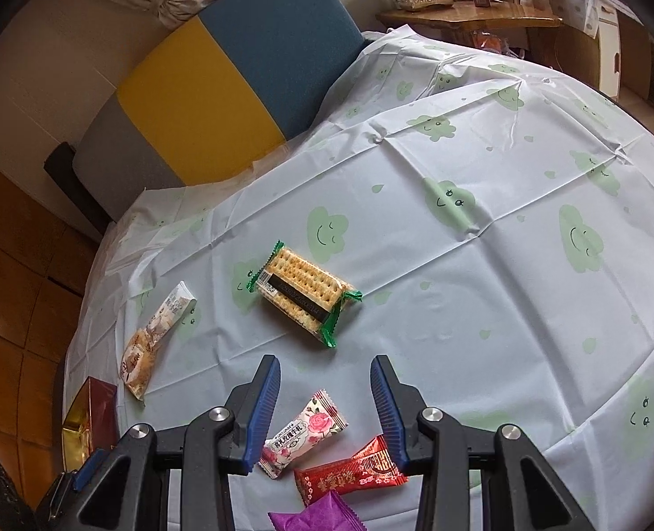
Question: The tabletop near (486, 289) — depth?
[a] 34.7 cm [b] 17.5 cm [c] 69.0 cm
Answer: b

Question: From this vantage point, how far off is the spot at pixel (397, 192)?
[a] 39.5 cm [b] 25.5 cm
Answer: b

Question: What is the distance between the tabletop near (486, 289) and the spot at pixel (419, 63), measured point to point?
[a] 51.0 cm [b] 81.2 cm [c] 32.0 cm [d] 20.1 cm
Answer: a

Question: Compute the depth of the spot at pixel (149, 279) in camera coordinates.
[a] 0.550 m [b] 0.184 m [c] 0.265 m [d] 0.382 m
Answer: d

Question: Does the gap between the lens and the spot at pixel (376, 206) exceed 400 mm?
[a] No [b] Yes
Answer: a

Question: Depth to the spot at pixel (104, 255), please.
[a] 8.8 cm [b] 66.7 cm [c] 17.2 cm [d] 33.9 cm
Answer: b

